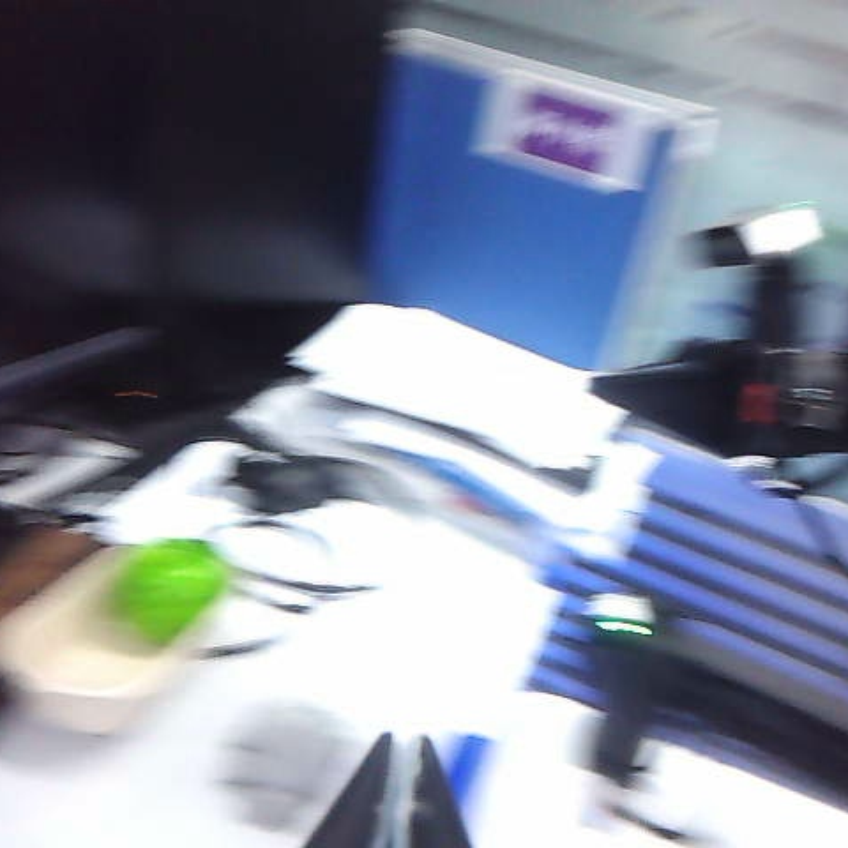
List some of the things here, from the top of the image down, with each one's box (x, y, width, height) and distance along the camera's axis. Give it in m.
1. blue box: [369, 30, 347, 337]; 0.995 m
2. white paper stack: [292, 304, 333, 164]; 0.980 m
3. green ball: [111, 539, 117, 106]; 0.593 m

